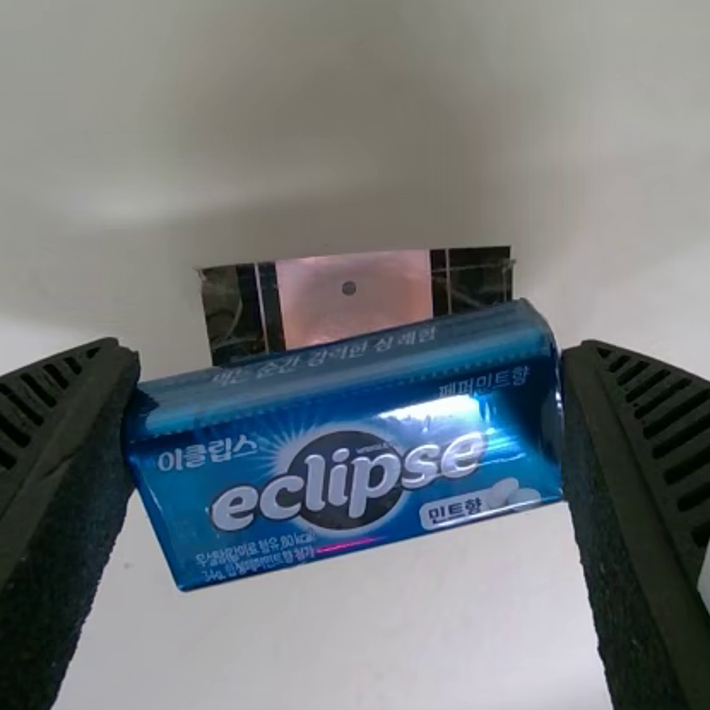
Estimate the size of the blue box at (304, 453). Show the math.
Actual size: about 7.4 cm
Endpoints: (140, 492), (558, 395)
Size in the image = sqrt((558 - 140)^2 + (492 - 395)^2) = 429 px
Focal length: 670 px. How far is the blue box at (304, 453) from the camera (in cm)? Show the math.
Distance = focal length * actual size / size in the image = 670 * 7.4 / 429 = 11.6 cm
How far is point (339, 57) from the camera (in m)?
0.13
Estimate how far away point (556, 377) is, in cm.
11.7
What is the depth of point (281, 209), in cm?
13.8
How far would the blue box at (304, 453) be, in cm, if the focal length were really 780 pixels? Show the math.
Distance = focal length * actual size / size in the image = 780 * 7.4 / 429 = 13.5 cm
